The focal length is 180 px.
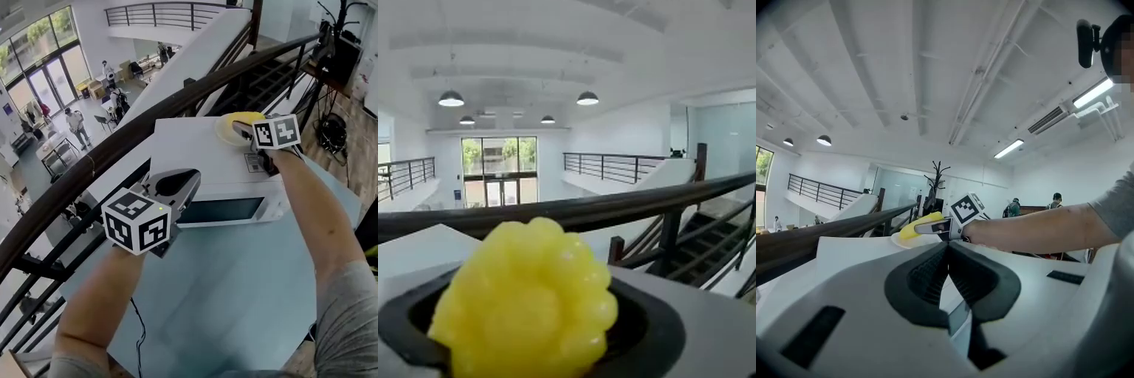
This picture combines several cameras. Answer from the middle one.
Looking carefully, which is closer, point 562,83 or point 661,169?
point 661,169

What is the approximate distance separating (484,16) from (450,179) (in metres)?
5.911

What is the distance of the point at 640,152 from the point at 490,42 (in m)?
4.370

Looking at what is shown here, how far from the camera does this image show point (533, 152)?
744.4cm

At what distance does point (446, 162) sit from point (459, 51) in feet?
14.755

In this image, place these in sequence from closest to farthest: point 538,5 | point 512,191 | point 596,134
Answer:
point 538,5
point 596,134
point 512,191

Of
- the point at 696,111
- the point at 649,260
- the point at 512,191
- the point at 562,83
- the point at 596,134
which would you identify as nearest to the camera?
the point at 649,260

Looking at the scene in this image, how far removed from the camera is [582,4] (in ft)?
7.303

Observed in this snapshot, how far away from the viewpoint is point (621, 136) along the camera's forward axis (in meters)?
5.047

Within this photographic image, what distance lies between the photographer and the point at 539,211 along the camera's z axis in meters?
0.396

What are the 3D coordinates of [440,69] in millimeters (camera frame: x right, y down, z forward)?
(-3171, -3090, 3336)

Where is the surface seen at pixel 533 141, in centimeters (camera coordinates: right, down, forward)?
(-136.2, -199.8, 735.2)

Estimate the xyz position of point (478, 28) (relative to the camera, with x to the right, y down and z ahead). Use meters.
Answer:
(-1.577, -3.101, 2.430)

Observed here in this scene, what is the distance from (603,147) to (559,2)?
4.202 m

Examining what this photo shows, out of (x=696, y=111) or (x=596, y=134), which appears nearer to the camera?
(x=696, y=111)

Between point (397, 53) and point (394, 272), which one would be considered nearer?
point (394, 272)

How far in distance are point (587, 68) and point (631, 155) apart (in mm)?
2688

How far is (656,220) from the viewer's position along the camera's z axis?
2.740m

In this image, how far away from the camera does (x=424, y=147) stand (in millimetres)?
5019

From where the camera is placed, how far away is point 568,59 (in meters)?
3.963

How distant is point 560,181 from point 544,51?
17.418ft

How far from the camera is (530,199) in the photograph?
25.510ft

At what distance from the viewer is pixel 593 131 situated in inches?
244.11
